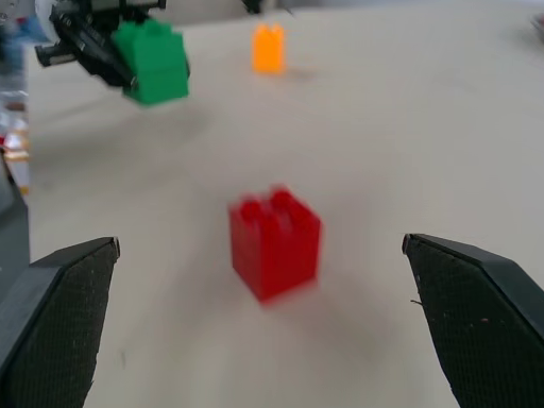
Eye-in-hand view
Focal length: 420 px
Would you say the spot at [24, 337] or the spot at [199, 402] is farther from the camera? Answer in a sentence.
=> In this photo, of the spot at [24, 337] and the spot at [199, 402], the more distant one is the spot at [199, 402].
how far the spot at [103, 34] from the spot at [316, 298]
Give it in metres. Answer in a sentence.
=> Between the spot at [103, 34] and the spot at [316, 298], the distance is 0.220 meters.
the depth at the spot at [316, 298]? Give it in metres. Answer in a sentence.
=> From the look of it, the spot at [316, 298] is 0.200 meters from the camera.
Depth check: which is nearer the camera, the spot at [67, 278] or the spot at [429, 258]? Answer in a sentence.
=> Depth-wise, of the spot at [67, 278] and the spot at [429, 258], the nearer is the spot at [67, 278].
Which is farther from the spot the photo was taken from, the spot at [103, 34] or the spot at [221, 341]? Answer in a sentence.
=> Between the spot at [103, 34] and the spot at [221, 341], the one lying at greater depth is the spot at [103, 34].
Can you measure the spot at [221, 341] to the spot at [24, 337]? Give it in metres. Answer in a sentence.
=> The actual distance between the spot at [221, 341] and the spot at [24, 337] is close to 0.130 meters.
